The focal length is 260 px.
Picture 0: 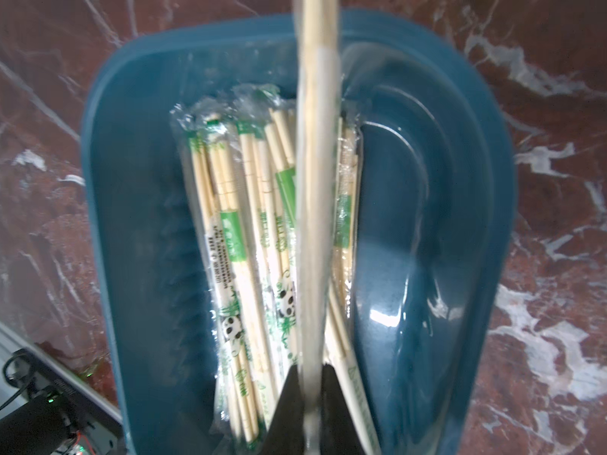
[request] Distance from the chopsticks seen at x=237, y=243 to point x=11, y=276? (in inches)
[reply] approx. 14.4 inches
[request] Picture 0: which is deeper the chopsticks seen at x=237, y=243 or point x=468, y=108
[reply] the chopsticks seen at x=237, y=243
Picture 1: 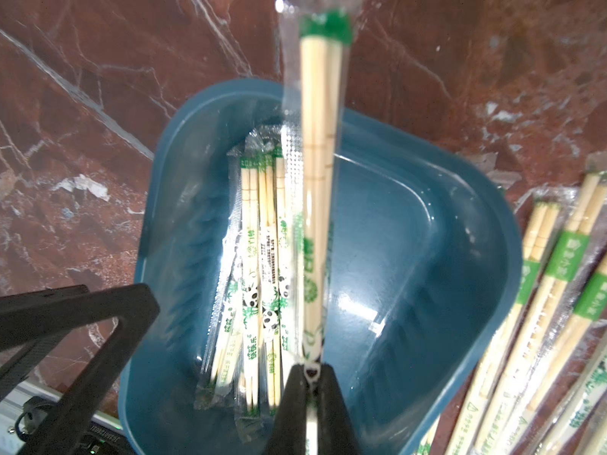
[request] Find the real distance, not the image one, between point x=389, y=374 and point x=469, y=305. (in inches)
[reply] approx. 2.9 inches
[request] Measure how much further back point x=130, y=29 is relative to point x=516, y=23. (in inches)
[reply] approx. 1.6 inches
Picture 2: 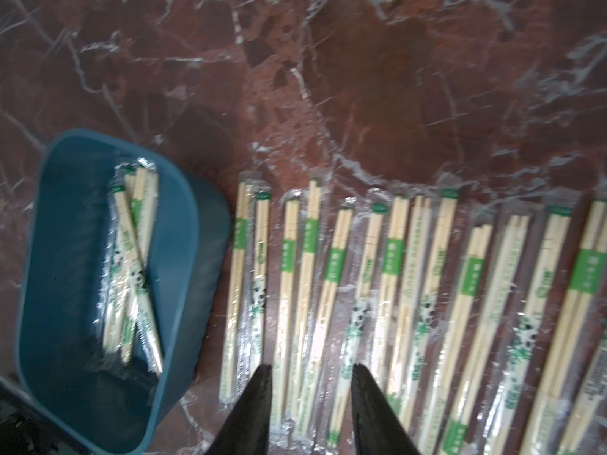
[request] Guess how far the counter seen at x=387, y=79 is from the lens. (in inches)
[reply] approx. 7.8 inches
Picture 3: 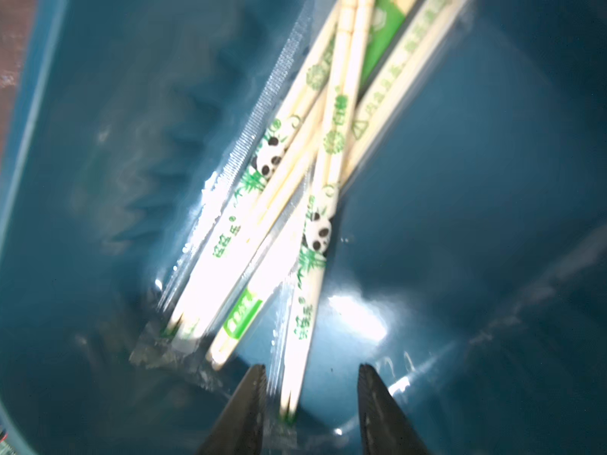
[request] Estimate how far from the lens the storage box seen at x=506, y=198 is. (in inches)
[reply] approx. 3.6 inches
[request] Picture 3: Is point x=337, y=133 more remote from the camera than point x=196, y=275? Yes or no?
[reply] no
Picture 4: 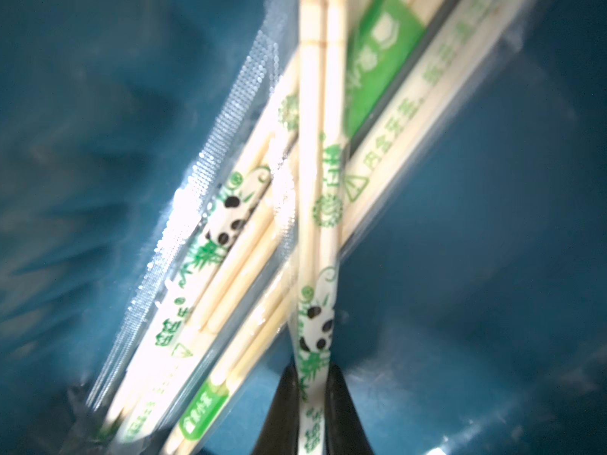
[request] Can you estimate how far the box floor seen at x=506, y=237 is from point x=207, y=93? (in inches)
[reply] approx. 3.3 inches
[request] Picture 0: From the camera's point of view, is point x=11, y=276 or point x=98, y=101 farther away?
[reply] point x=11, y=276
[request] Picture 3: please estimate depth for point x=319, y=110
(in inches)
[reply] approx. 3.7 inches
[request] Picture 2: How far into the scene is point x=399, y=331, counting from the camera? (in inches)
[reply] approx. 8.0 inches
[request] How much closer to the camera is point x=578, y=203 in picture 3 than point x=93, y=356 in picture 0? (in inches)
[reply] 7.9 inches
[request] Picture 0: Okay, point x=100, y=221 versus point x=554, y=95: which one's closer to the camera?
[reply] point x=554, y=95
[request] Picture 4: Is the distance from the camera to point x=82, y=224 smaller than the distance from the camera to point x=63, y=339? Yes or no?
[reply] yes
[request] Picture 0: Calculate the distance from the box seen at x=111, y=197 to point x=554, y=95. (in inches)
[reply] approx. 7.8 inches
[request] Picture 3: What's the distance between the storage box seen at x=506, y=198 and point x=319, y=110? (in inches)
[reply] approx. 3.0 inches
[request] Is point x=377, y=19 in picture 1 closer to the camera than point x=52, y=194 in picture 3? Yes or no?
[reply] no
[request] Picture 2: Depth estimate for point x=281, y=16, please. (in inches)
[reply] approx. 8.7 inches
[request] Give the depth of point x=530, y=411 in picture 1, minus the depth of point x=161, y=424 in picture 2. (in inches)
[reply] -4.4 inches
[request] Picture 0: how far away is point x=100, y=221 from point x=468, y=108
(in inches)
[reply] approx. 6.0 inches
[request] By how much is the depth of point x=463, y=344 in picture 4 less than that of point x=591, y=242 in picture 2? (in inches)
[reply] 3.4 inches
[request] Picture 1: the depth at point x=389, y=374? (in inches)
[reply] approx. 6.3 inches
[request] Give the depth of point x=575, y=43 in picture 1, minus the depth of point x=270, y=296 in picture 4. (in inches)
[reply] 2.0 inches
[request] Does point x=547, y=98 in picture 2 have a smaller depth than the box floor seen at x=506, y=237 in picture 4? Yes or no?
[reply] no
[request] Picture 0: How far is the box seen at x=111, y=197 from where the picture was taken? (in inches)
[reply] approx. 5.0 inches
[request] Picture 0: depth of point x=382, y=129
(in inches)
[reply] approx. 4.8 inches
